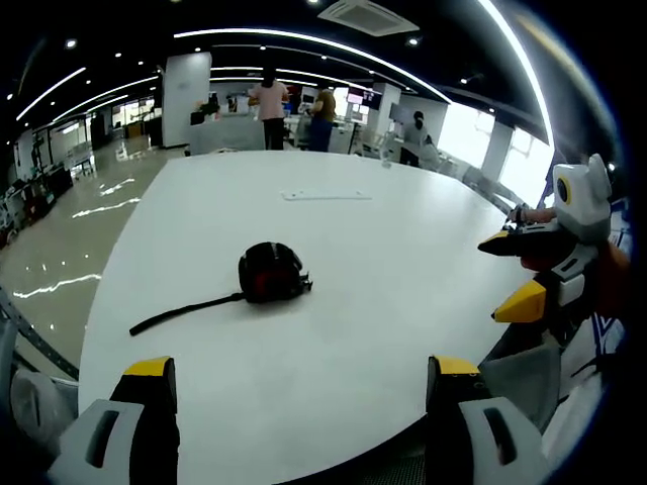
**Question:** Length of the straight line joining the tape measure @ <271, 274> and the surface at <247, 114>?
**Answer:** 3.06 meters

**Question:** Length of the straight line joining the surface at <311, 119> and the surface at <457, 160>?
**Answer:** 3.85 meters

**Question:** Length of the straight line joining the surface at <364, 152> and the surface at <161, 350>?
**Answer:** 3.39 meters

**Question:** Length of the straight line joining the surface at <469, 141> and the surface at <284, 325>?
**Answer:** 5.88 meters

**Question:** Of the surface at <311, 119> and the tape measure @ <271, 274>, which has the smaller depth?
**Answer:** The tape measure @ <271, 274>

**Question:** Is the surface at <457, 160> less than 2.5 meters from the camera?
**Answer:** No

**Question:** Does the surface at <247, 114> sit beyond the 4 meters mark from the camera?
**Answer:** No

